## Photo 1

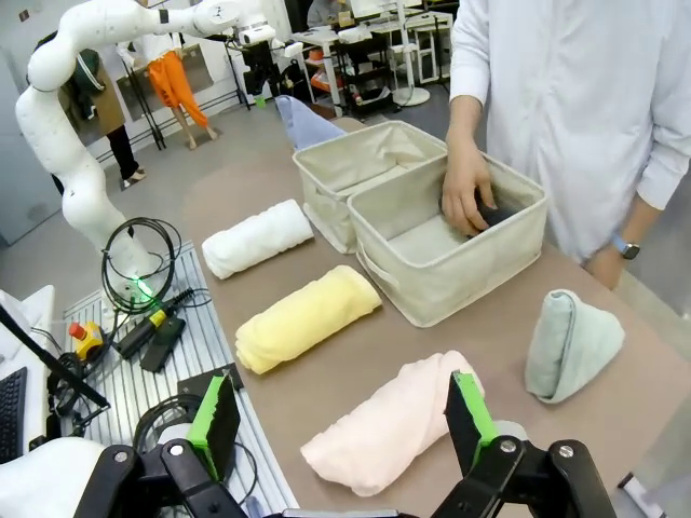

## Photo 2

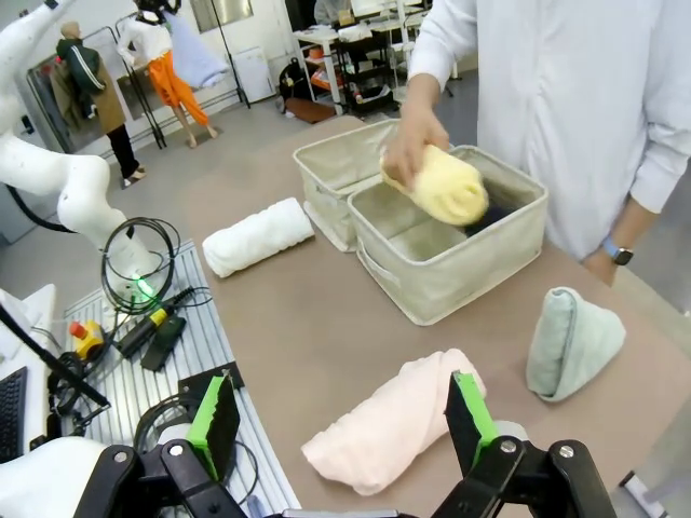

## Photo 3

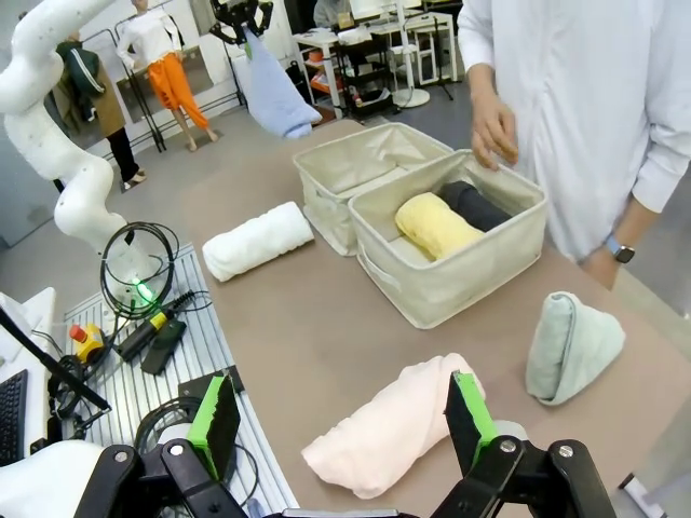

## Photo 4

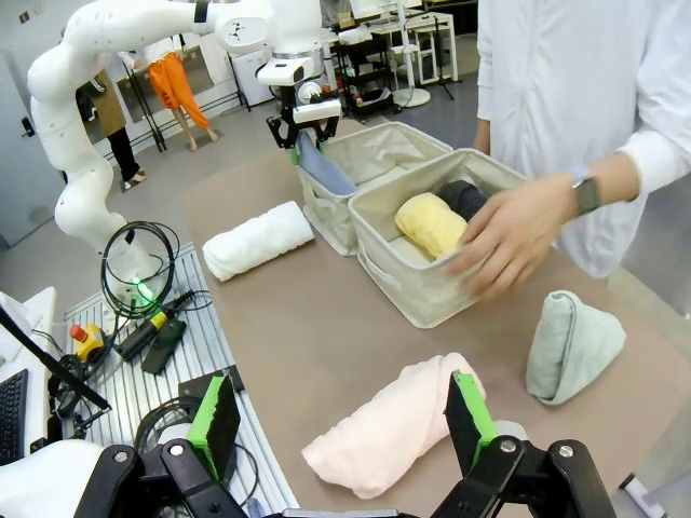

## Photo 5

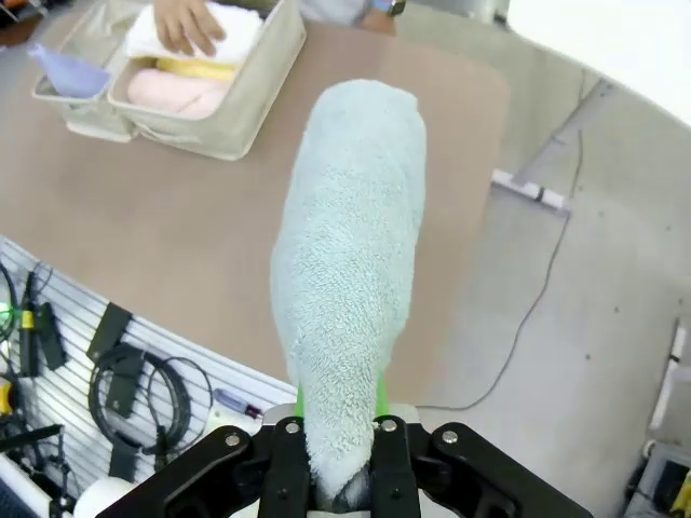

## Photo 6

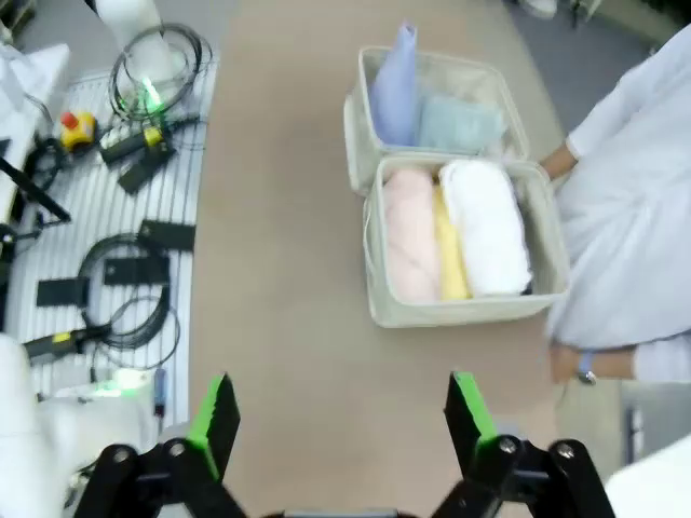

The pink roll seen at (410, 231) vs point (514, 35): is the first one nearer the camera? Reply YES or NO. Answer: YES
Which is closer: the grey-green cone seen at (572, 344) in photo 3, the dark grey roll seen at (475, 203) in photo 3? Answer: The grey-green cone is closer to the camera.
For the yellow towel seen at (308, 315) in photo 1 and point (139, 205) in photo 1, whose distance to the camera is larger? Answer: Point (139, 205) in photo 1 is deeper.
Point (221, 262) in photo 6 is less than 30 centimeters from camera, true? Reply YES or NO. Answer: NO
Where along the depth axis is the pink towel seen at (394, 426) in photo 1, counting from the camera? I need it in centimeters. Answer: Approximately 41.8 centimeters.
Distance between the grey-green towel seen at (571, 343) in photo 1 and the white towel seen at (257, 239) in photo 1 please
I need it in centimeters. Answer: Straight line: 56.5 centimeters.
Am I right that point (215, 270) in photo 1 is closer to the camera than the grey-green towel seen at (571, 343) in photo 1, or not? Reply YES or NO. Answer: NO
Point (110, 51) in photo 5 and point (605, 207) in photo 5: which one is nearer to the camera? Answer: Point (110, 51) in photo 5 is closest.
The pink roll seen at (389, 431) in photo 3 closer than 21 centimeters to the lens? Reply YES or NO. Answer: NO
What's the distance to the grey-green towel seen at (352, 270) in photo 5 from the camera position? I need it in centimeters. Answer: Its depth is about 12.4 centimeters.
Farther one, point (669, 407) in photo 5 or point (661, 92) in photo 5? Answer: I think point (669, 407) in photo 5.
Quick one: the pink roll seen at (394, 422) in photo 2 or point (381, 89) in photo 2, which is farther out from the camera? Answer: Point (381, 89) in photo 2, I'd say.
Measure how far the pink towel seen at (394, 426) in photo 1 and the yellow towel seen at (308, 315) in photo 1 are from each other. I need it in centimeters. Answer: They're about 21.8 centimeters apart.
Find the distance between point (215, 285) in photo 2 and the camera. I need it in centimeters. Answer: Estimated at 75.4 centimeters.
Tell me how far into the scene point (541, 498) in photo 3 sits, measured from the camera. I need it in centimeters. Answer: Around 8.9 centimeters.
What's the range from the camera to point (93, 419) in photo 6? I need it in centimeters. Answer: I'd estimate 46.5 centimeters.
